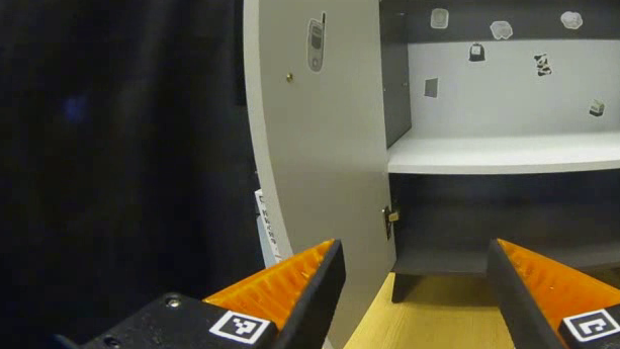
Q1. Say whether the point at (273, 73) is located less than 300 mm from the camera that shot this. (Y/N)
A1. Y

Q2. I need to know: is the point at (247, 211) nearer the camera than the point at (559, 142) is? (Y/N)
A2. N

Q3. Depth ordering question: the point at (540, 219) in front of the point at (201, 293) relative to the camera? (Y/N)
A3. Y

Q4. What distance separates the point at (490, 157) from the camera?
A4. 408 mm

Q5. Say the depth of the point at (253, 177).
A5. 901 mm

